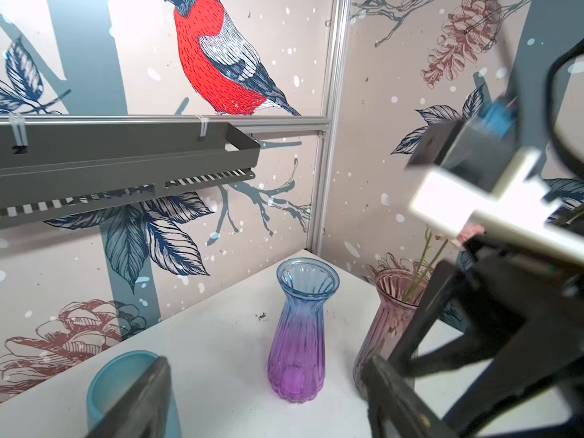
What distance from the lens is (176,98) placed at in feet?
1.693

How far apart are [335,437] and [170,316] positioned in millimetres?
428

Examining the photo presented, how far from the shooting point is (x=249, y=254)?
0.801 metres

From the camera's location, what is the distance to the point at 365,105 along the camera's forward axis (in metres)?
0.779

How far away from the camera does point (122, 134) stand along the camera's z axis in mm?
411

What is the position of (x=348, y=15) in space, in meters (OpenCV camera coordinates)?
(0.154, -0.529, 0.754)

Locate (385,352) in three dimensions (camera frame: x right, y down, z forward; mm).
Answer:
(152, 207, 467)

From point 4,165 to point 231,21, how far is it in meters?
0.476

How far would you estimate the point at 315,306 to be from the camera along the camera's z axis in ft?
1.372

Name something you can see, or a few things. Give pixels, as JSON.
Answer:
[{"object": "pink glass vase", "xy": [388, 311]}, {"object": "purple-blue glass vase", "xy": [299, 332]}]

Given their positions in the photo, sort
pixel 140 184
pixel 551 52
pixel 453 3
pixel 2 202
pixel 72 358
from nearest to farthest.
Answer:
pixel 2 202
pixel 140 184
pixel 72 358
pixel 551 52
pixel 453 3

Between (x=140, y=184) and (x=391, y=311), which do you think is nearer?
(x=140, y=184)

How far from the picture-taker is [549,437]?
133 millimetres

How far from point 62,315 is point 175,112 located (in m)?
0.420

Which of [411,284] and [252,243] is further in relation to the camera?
[252,243]

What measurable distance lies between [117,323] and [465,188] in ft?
2.142

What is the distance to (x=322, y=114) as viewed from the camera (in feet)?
2.788

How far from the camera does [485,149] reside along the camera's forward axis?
0.404 feet
